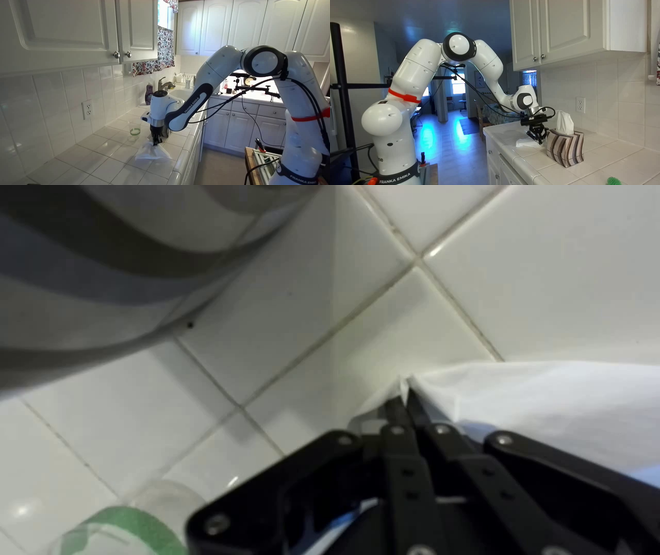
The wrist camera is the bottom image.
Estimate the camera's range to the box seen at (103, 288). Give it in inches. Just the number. 3.7
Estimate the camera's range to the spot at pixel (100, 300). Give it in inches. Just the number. 3.9
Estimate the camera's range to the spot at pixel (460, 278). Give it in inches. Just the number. 6.0
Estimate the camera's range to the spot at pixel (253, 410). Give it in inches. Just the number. 7.6
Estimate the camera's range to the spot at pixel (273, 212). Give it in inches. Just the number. 5.3
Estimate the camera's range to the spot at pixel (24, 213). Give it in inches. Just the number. 2.4
